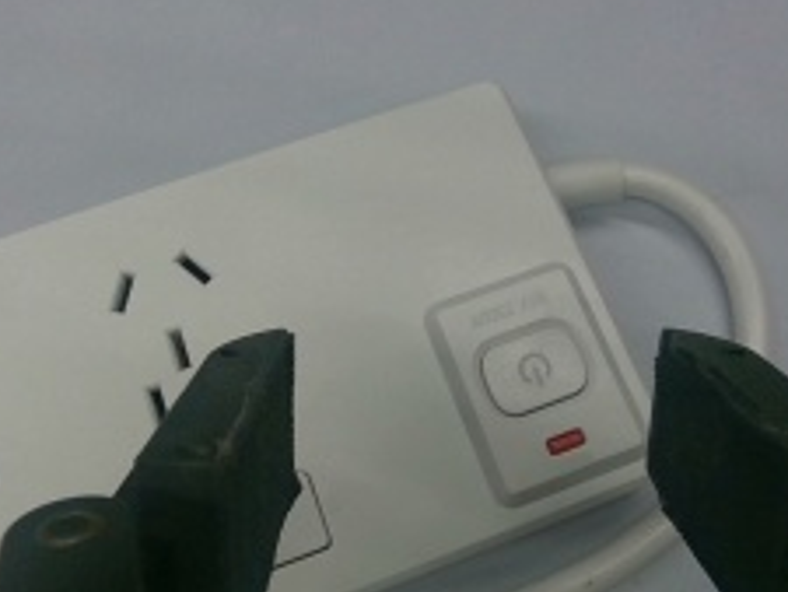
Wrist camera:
Does the small red light have to move left or right to be centred horizontally in the picture?
Answer:
Left.
Identify the direction, left or right, in which the power button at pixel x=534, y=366 must move to be horizontally centred in the picture.
Answer:
Left.
